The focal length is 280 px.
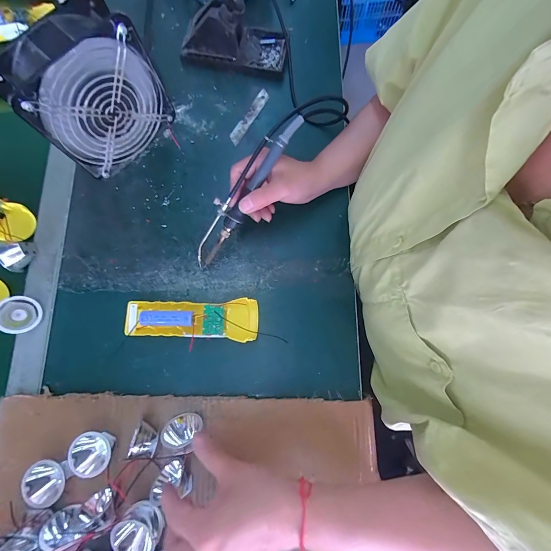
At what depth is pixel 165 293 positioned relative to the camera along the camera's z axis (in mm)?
368

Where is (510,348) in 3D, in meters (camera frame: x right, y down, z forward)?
(0.146, 0.045, 0.173)

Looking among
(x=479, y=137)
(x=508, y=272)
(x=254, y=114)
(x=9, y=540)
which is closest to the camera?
(x=508, y=272)

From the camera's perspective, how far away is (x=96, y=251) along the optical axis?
0.38m

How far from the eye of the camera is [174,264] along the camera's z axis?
0.38m

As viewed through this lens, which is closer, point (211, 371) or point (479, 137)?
point (479, 137)

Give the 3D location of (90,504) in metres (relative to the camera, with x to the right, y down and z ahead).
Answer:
(-0.205, 0.253, 0.307)

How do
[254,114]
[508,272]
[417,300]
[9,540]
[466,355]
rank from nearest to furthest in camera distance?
[508,272]
[466,355]
[417,300]
[9,540]
[254,114]

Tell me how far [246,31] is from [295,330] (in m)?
0.47

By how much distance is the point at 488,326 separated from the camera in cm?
17.9

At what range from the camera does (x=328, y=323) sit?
36.2 cm

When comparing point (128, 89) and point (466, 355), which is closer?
point (466, 355)

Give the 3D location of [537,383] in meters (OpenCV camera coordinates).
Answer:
(0.157, 0.064, 0.166)

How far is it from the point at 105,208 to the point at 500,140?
433mm

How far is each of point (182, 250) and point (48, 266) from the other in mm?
178

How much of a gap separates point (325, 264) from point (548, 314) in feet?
0.81

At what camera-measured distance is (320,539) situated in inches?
8.25

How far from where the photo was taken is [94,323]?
364 mm

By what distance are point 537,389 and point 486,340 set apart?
35mm

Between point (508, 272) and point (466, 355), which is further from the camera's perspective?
point (466, 355)

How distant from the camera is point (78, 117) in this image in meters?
0.31

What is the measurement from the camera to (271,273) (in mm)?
372

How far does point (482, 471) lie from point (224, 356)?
265 mm
